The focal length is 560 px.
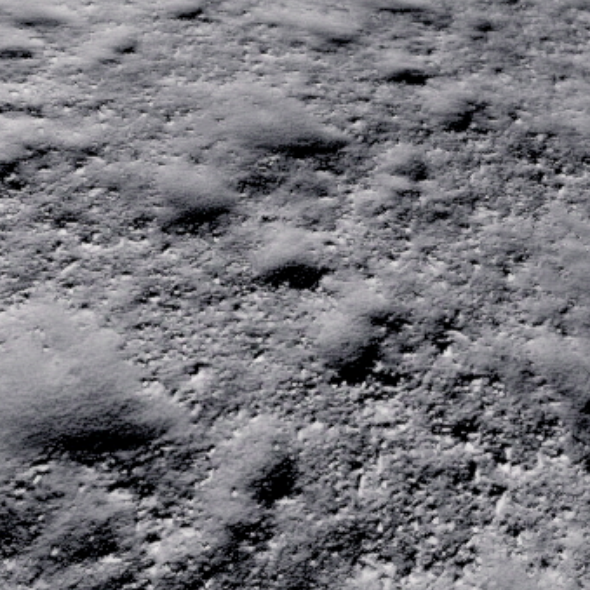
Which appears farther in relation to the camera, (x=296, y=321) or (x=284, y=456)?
(x=296, y=321)

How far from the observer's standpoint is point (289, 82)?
24.2ft

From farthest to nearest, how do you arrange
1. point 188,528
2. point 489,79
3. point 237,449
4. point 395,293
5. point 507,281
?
point 489,79
point 507,281
point 395,293
point 237,449
point 188,528

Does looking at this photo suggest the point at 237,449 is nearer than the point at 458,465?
Yes

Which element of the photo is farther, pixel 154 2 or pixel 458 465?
pixel 154 2

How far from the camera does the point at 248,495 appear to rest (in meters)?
4.26

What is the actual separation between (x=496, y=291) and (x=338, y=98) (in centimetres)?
324

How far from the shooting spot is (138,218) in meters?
5.48

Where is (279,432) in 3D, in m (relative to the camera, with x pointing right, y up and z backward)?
(-0.16, -1.10, -4.60)

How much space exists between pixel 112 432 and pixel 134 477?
392mm

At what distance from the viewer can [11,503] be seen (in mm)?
3774

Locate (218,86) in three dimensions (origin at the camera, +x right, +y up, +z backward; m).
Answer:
(-1.01, 2.72, -7.00)

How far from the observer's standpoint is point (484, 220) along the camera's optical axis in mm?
6637

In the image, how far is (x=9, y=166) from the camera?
5.46 m

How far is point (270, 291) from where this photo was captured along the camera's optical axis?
5369mm

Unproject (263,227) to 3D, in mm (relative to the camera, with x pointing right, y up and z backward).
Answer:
(-354, 718, -5813)

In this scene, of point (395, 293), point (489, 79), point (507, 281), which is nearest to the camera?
point (395, 293)

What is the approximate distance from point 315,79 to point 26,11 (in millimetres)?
4060

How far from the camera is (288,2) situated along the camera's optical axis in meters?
8.57

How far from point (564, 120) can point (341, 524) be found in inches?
256

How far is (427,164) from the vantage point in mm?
6995

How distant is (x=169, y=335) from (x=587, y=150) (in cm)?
615

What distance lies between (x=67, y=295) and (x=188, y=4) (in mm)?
5421
